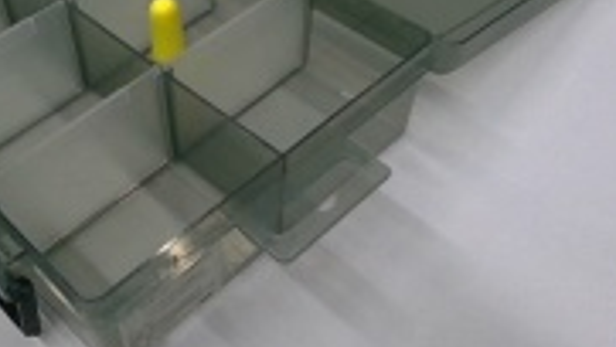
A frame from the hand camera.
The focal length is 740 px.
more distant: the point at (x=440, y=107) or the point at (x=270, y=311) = point at (x=440, y=107)
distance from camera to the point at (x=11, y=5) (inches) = 10
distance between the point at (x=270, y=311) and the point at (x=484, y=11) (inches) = 5
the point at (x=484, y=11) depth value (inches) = 11
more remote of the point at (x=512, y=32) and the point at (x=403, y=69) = point at (x=512, y=32)
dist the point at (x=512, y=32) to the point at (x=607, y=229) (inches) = 3
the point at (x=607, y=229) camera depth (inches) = 9
